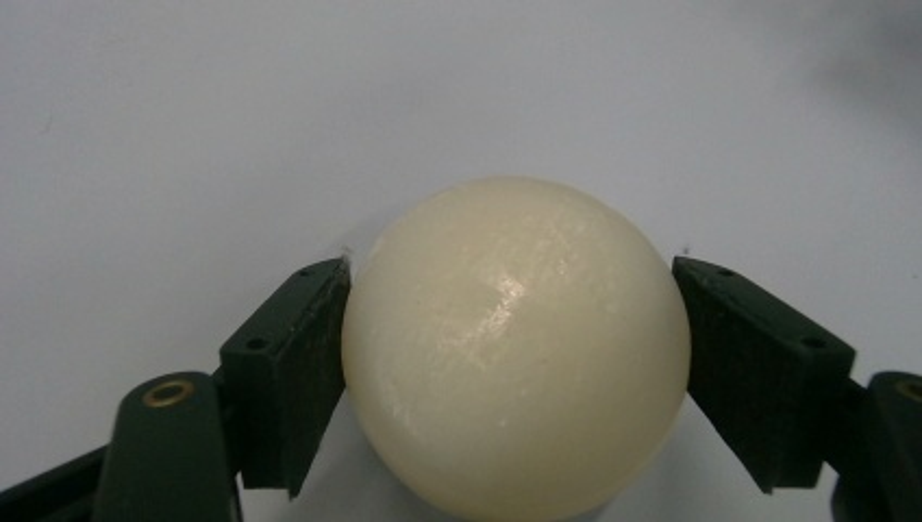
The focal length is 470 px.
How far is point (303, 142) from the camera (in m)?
0.14
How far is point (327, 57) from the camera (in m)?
0.16
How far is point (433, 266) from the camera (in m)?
0.08
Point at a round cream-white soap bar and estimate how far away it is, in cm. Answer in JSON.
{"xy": [516, 351], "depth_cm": 7.2}
